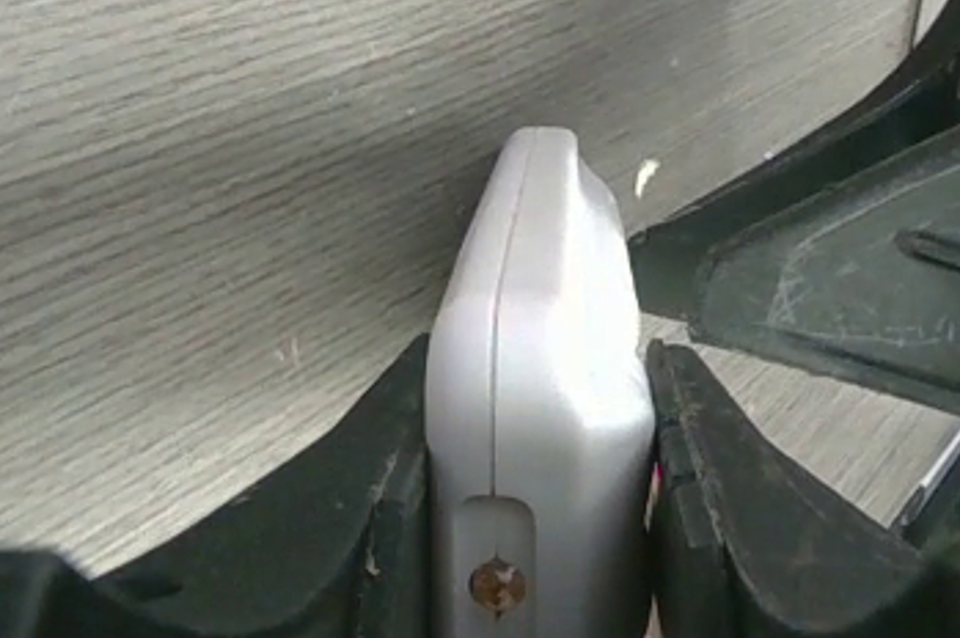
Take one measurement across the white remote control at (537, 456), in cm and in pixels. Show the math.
Physical span ≈ 2.0 cm
Opposite edges: (433, 456), (650, 456)
Span in pixels = 650 - 433 = 217 px
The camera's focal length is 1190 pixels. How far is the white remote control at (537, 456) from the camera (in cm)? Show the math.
Depth = focal length * physical span / span in pixels = 1190 * 2.0 / 217 = 11.0 cm
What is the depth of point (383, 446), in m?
0.105
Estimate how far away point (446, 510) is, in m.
0.104
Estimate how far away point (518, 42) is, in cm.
22.5
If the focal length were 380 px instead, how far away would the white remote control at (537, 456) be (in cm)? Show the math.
Depth = focal length * physical span / span in pixels = 380 * 2.0 / 217 = 3.5 cm
